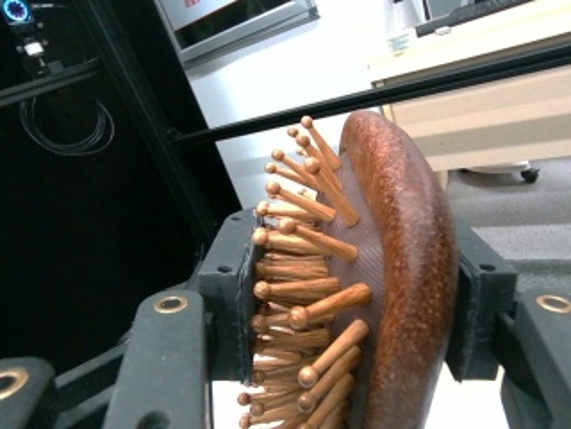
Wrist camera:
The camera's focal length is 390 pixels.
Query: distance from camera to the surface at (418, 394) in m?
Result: About 0.07 metres.
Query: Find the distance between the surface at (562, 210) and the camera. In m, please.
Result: About 1.38 metres.
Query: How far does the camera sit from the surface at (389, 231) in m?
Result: About 0.07 metres.
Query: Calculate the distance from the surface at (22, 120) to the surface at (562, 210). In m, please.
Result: About 1.85 metres.
